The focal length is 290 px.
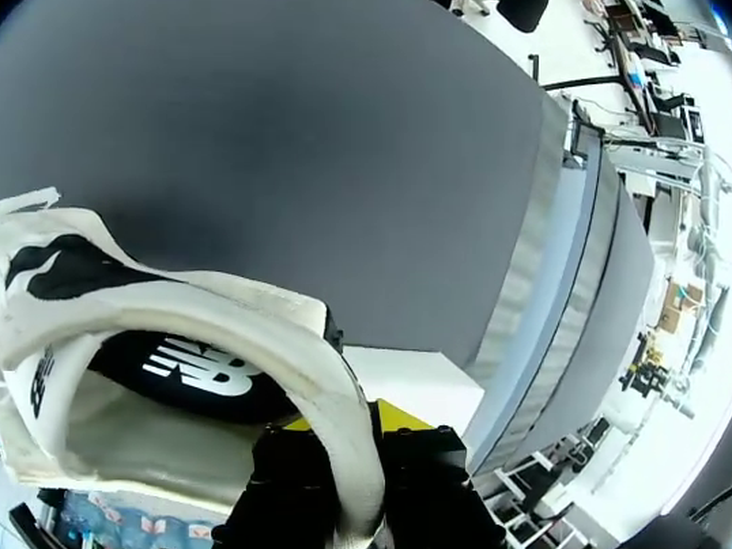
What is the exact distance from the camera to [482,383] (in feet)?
2.118

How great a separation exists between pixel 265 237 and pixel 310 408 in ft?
1.134

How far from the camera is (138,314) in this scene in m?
0.059

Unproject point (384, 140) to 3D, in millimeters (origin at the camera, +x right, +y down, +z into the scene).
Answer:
(28, -204, 403)

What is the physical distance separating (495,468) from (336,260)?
1117mm

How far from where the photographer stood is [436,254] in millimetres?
488

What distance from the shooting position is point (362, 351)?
46.0 centimetres

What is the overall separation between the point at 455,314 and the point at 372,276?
202 mm

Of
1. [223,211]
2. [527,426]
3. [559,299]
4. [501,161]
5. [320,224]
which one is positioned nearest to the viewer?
[223,211]

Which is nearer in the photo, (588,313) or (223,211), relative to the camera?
(223,211)

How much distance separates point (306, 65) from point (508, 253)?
1.692 ft

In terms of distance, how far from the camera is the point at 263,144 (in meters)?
0.344

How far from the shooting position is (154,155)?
0.942 feet

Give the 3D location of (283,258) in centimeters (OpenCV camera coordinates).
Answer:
(-11.6, -2.3, 39.5)

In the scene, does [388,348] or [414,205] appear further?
[388,348]

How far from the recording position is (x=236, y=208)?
0.353 m

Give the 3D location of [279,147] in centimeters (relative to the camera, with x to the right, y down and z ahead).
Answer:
(-11.6, -17.5, 35.3)

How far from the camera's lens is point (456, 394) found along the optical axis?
15.98 inches

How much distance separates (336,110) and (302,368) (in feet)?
1.301

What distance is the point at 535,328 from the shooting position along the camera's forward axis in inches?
32.46

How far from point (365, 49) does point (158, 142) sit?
0.333 metres

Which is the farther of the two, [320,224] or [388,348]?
[388,348]

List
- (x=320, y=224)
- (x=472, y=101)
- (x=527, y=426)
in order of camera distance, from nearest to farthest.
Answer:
1. (x=320, y=224)
2. (x=472, y=101)
3. (x=527, y=426)
